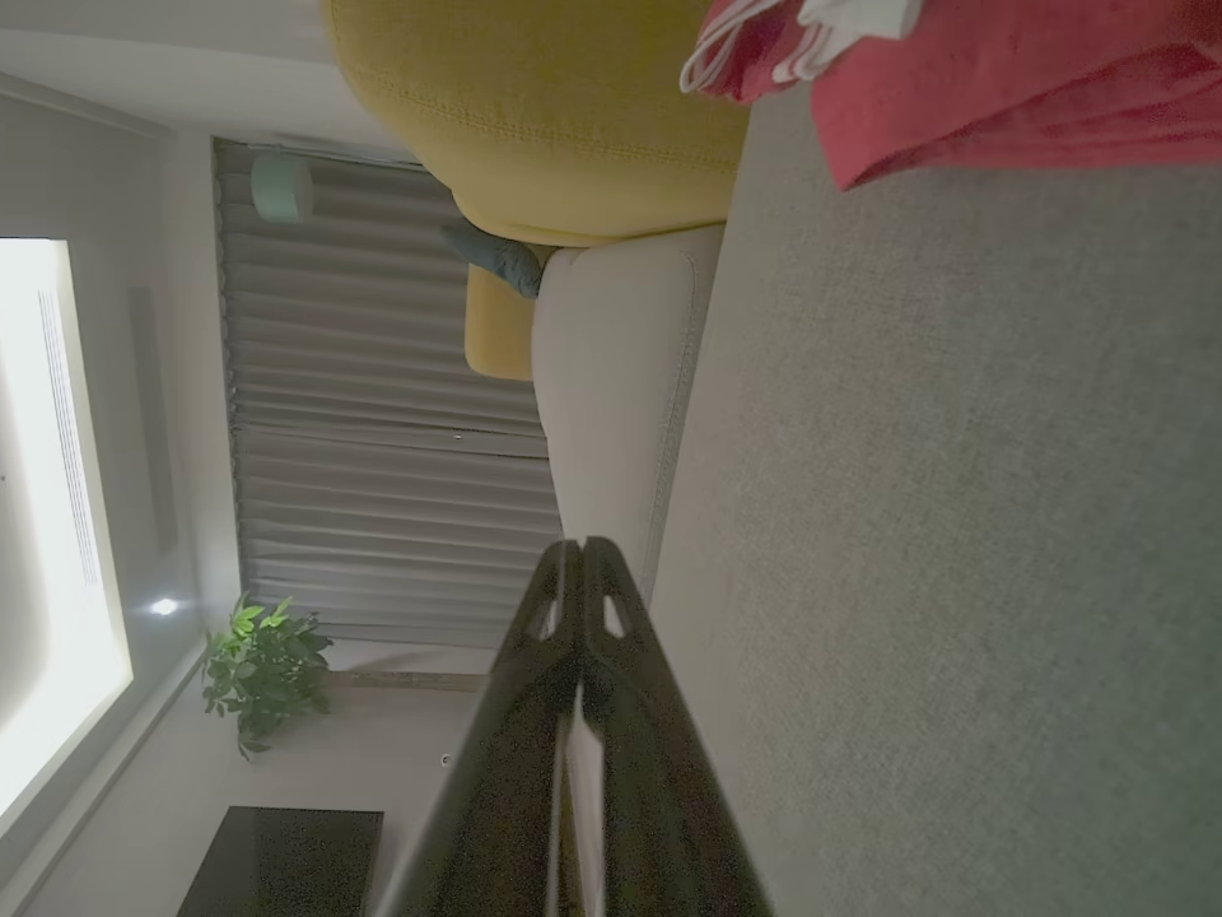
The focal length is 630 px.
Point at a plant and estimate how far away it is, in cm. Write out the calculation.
Pixel: (264, 664)
Opposite edges: (204, 705), (316, 633)
Apparent size = √((316 - 204)² + (705 - 633)²) = 133 px
Physical size ≈ 70.6 cm
Distance from the camera = focal length · physical size / apparent size = 630 · 70.6 / 133 = 334.4 cm
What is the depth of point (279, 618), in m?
3.632
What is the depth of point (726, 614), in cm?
29.7
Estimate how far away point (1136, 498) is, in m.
0.120
